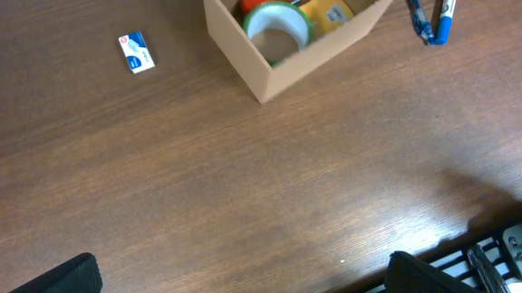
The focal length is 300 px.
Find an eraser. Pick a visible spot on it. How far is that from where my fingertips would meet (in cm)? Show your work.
Where the fingertips would meet: at (244, 267), depth ≈ 9.5 cm
Eraser: at (134, 48), depth ≈ 39.8 cm
Ahead = object depth − fingertip depth = 39.8 − 9.5 = 30.3 cm
Right of the fingertips ≈ -15.2 cm
Down from the fingertips ≈ -19.1 cm
Total distance = √(ahead² + right² + down²) = √(30.3² + (-15.2)² + (-19.1)²) = 38.9 cm
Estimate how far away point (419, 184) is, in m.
0.398
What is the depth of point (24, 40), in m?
0.412
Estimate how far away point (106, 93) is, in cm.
40.4
